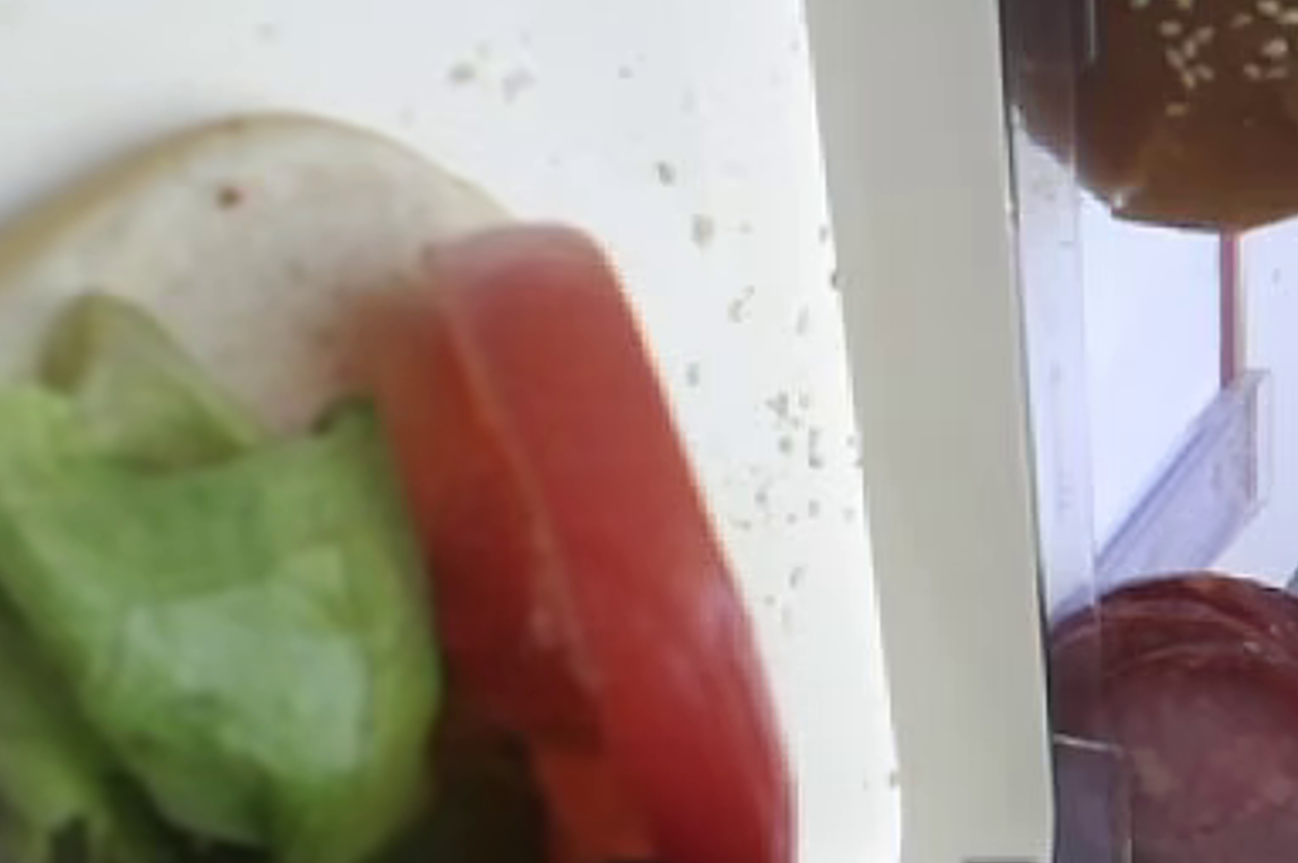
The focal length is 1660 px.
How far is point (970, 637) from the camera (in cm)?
25.9
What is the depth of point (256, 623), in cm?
10.5
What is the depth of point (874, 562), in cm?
25.6
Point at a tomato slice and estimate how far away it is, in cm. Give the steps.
Location: (592, 623)
Edges: (549, 802), (776, 733)
Size in the image = sqrt((776 - 549)^2 + (802 - 733)^2) = 237 px
Actual size ≈ 1.6 cm
Depth = focal length * actual size / size in the image = 1660 * 1.6 / 237 = 11.2 cm
